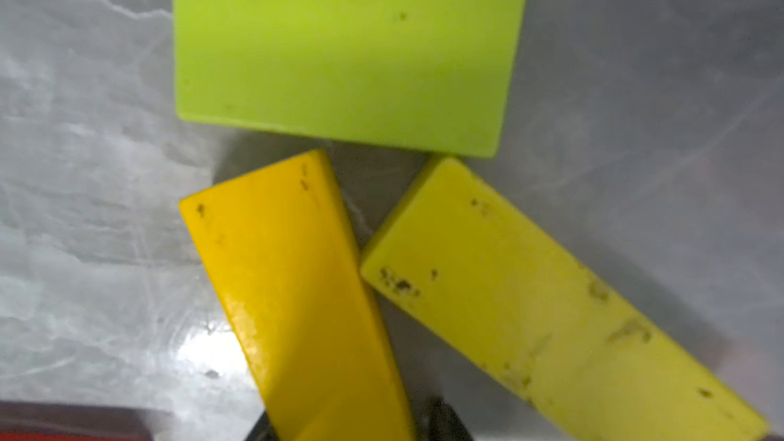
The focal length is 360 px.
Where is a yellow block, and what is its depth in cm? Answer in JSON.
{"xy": [461, 261], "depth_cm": 7.1}
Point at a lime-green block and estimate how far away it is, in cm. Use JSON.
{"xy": [355, 43], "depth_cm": 6.2}
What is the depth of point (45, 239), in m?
0.09
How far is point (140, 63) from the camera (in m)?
0.08
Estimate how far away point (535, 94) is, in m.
0.08
